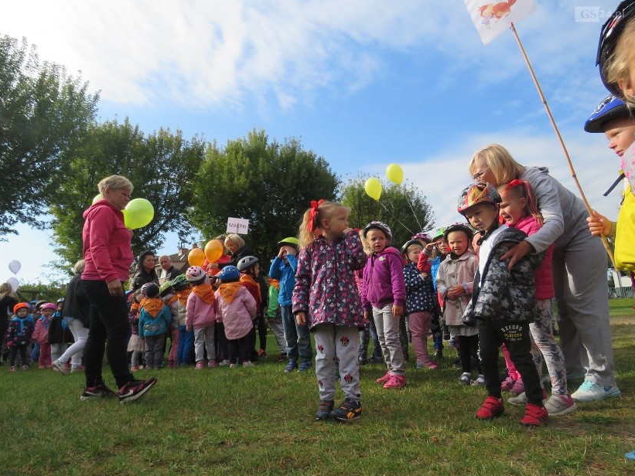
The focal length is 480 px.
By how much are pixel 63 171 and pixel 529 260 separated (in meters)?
21.0

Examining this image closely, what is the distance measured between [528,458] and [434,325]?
5.11 meters

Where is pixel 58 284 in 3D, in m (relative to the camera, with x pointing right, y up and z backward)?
(-18.78, -3.39, -34.72)

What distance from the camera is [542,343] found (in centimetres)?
371

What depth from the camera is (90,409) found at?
432cm

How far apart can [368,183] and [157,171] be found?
63.3 feet

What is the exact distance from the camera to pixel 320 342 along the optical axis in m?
3.96

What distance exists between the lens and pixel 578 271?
4.05 meters

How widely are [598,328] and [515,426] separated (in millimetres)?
1379

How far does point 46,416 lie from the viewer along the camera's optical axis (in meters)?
4.17

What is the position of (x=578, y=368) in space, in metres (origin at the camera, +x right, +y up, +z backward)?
(2.53, -1.27, -4.67)

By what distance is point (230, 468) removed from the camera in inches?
104

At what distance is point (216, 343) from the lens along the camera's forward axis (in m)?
8.90

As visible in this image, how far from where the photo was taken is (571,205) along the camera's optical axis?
13.4 ft

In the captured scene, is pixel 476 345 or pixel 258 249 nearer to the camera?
pixel 476 345

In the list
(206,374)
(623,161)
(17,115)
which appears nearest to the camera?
(623,161)

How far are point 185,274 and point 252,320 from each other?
1701 millimetres

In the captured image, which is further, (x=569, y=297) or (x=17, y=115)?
(x=17, y=115)

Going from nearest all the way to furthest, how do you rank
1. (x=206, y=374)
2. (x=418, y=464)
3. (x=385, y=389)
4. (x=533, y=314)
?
(x=418, y=464) < (x=533, y=314) < (x=385, y=389) < (x=206, y=374)

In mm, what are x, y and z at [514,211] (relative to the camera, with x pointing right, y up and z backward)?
(1560, 211, -3815)

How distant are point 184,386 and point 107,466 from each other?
9.20 ft

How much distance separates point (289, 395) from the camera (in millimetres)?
4688

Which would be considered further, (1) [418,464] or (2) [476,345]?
(2) [476,345]
